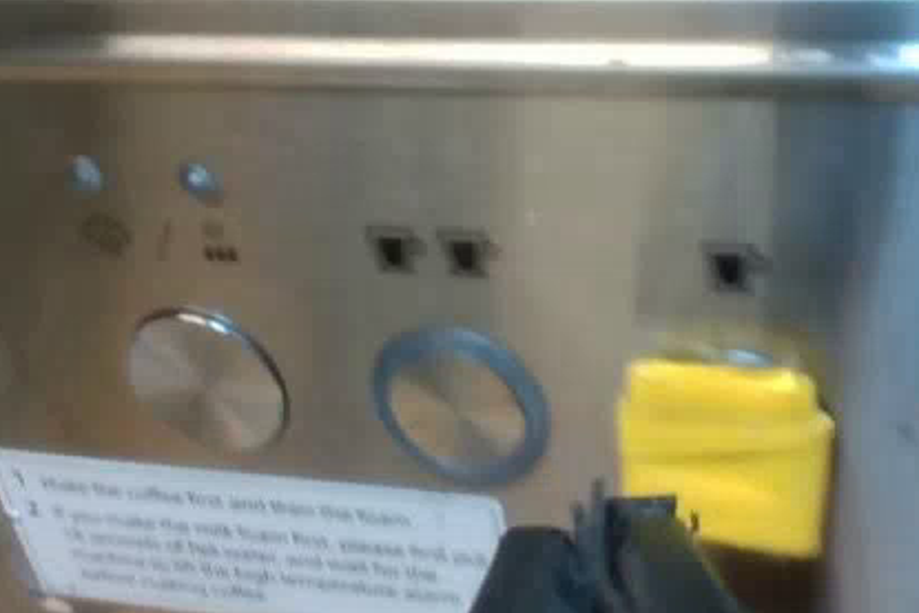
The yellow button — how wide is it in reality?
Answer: roughly 21 millimeters
